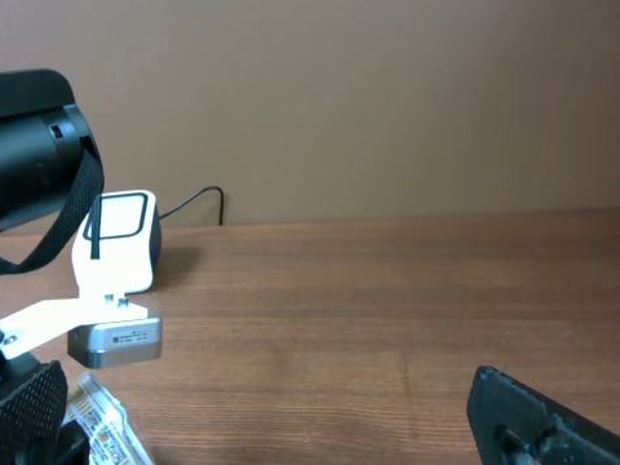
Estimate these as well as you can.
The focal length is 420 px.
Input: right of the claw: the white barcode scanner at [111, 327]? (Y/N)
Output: N.
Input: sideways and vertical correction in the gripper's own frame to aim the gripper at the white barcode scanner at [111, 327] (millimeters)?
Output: Move 79 millimeters to the left and 60 millimeters down.
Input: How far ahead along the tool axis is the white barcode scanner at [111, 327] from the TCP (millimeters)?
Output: Close to 98 millimeters.
